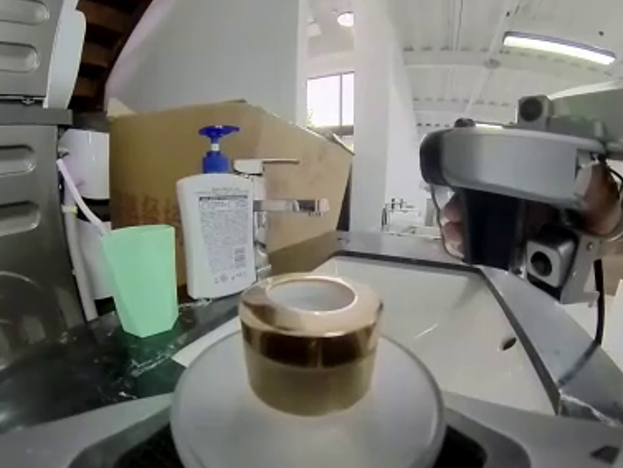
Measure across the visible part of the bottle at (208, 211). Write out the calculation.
Actual size ≈ 8.5 cm
Endpoints: (181, 213), (252, 210)
Size in pixels = √((252 - 181)² + (213 - 210)²) = 71 px
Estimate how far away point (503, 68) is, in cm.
208.0
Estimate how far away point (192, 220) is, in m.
0.26
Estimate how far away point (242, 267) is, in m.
0.31
